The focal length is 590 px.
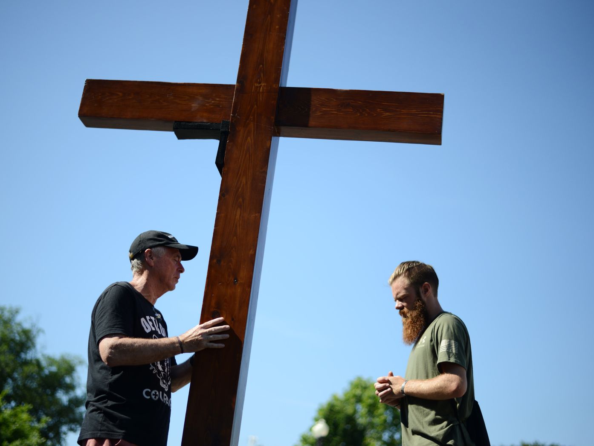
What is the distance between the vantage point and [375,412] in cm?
3843

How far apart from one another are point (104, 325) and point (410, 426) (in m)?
1.58

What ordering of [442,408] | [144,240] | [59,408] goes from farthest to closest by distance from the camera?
[59,408] > [144,240] > [442,408]

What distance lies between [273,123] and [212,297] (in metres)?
1.01

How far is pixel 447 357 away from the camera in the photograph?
278 centimetres

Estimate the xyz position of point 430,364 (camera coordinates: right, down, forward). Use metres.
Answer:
(0.66, 0.70, 2.94)

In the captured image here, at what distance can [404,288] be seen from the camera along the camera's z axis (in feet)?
10.6

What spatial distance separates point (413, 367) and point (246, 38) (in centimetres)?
206

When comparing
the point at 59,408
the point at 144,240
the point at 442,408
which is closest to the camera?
the point at 442,408

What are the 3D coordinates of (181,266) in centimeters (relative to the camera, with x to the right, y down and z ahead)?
(-69, 26, 348)

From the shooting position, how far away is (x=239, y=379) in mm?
2744

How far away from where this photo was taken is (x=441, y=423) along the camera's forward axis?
276cm

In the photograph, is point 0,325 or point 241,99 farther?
point 0,325

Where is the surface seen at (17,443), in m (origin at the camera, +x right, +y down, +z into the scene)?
(-8.67, 6.84, 18.13)

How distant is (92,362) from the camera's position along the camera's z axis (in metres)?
2.91

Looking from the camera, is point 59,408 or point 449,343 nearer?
point 449,343

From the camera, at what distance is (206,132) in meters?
3.33

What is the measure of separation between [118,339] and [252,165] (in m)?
1.09

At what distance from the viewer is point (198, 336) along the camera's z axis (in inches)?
108

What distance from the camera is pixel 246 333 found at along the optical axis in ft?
9.34

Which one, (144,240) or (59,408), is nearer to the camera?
(144,240)

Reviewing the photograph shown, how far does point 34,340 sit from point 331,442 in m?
19.5

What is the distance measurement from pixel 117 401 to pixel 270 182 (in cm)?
134
